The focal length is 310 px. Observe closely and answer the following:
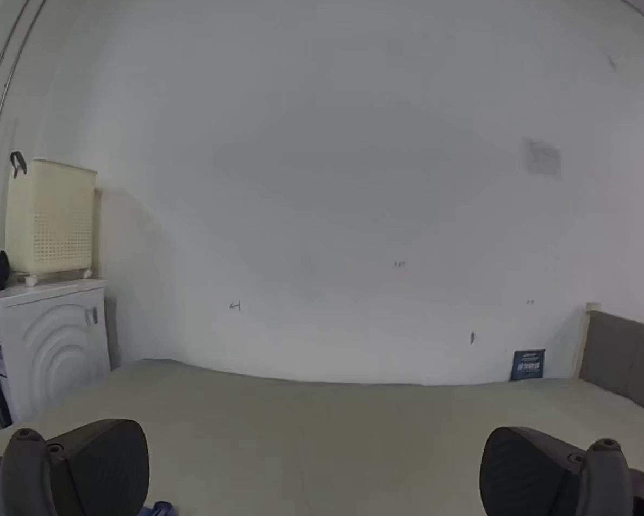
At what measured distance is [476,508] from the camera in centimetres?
42.7

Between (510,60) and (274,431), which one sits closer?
(274,431)

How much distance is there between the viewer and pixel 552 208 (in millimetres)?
1112

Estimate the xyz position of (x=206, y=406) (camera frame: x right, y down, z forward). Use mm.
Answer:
(-362, 459, 842)

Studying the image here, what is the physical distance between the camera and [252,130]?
120.5 centimetres

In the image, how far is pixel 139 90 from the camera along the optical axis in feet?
4.067

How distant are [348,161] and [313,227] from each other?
0.295 meters

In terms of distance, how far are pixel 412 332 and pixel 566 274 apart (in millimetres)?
782

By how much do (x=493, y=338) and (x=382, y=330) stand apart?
0.483 meters

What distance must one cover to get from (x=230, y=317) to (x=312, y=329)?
341mm

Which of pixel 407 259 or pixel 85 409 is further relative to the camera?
pixel 407 259

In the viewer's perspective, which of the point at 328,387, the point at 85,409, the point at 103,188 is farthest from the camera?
the point at 103,188

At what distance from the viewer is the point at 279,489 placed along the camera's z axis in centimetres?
50.8

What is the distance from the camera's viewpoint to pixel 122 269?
1246mm

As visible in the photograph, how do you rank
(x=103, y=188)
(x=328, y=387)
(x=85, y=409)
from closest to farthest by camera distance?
(x=85, y=409)
(x=328, y=387)
(x=103, y=188)

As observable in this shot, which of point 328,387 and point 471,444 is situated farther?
point 328,387

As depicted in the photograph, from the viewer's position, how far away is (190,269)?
1.222 meters

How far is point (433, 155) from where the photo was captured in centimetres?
114.8

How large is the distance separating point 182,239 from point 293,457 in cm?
97.2

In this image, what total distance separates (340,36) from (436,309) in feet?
4.118

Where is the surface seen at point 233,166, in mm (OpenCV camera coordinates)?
(-362, -382, 1210)

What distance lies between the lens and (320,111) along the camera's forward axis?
3.885ft

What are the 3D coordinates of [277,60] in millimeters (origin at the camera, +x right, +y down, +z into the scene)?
(-193, -882, 1196)
